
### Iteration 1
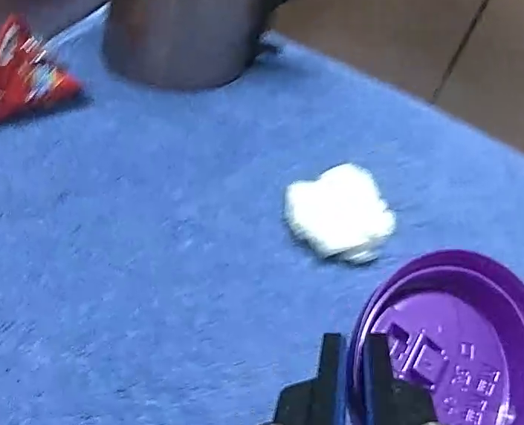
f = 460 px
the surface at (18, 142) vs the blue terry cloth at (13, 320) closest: blue terry cloth at (13, 320)
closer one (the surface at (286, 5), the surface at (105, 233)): surface at (105, 233)

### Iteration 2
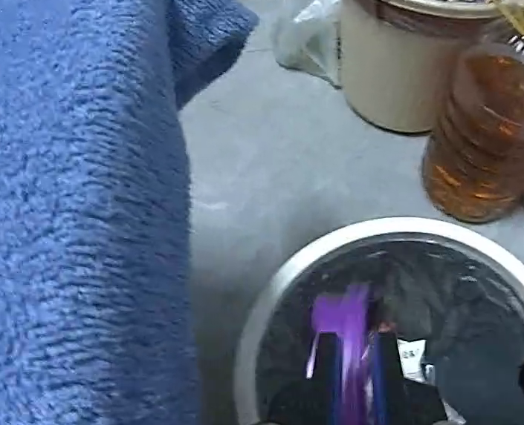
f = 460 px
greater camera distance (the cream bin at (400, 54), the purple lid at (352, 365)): cream bin
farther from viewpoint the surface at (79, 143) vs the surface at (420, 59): surface at (420, 59)
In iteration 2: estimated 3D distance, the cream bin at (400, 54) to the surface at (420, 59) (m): 0.028
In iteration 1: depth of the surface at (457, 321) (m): 0.131
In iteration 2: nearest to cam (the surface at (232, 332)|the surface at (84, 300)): surface at (84, 300)
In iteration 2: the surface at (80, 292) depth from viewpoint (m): 0.112
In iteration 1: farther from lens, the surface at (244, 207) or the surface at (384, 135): surface at (384, 135)
